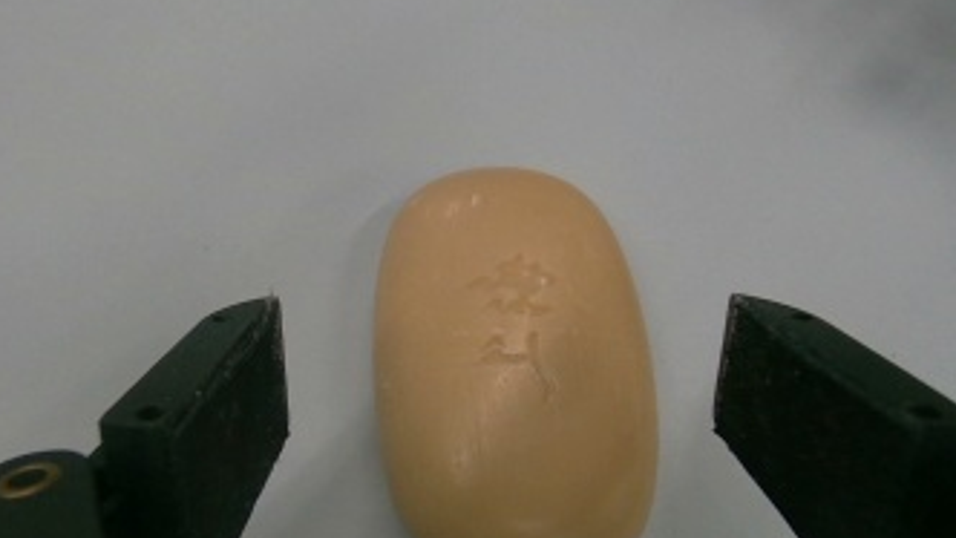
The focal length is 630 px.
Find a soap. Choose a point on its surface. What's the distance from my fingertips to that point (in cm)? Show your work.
Where the fingertips would meet: at (491, 341), depth ~ 11.4 cm
Soap: at (513, 372), depth ~ 12.2 cm
Ahead = object depth - fingertip depth = 12.2 - 11.4 = 0.8 cm
Right of the fingertips ~ 0.5 cm
Down from the fingertips ~ 0.7 cm
Total distance = sqrt(ahead**2 + right**2 + down**2) = sqrt(0.8**2 + 0.5**2 + 0.7**2) = 1.2 cm
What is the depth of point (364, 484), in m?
0.135
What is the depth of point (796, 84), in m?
0.190
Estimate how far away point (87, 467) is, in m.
0.065
